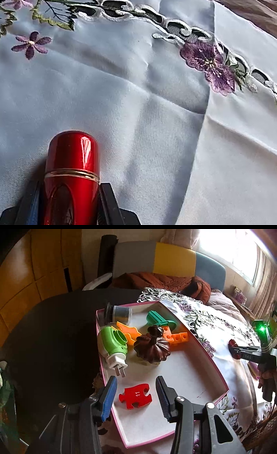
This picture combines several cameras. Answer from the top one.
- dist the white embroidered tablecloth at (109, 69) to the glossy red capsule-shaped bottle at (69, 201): 100 mm
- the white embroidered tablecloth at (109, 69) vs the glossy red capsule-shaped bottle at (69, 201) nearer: The glossy red capsule-shaped bottle
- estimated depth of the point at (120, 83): 165 mm
